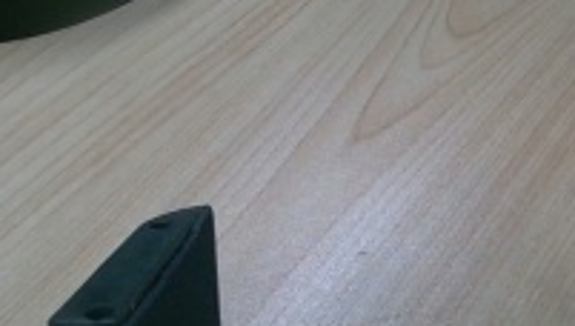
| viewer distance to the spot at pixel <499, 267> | 128 mm |
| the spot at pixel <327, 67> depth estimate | 175 mm |
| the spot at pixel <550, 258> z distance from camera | 127 mm |
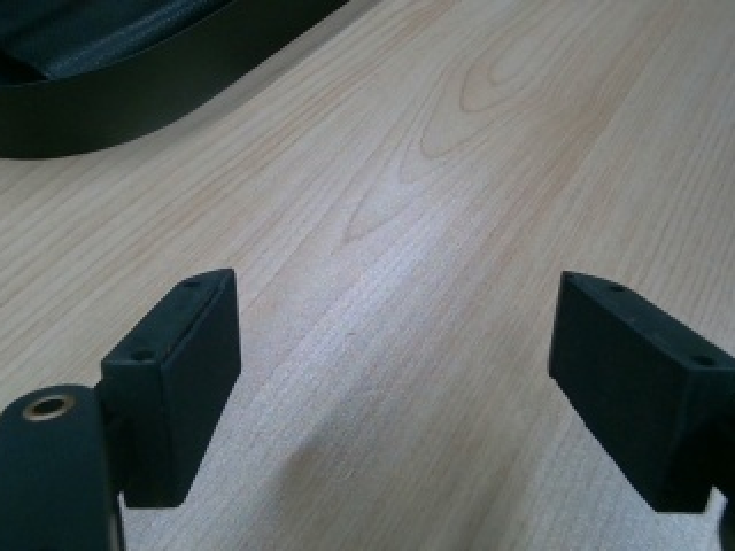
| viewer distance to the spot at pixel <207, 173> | 178 mm |
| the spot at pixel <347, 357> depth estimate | 134 mm |
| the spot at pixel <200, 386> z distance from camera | 80 mm |
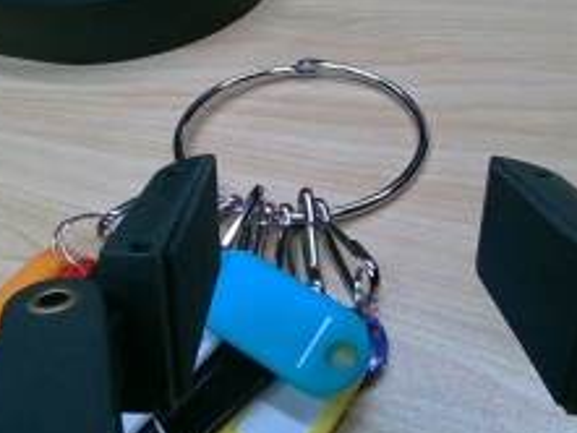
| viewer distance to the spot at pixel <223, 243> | 160 mm |
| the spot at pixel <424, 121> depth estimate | 199 mm |
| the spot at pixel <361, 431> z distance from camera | 133 mm |
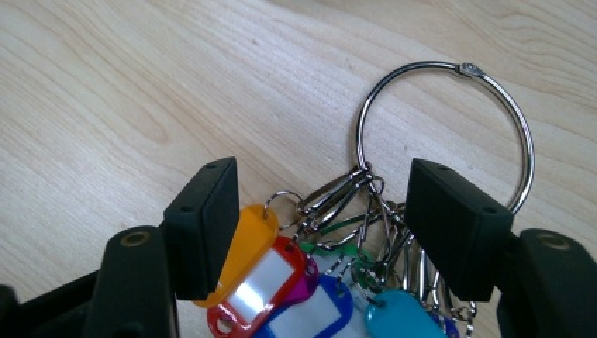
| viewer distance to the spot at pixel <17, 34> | 137 mm |
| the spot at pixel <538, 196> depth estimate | 148 mm |
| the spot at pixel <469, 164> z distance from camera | 147 mm |
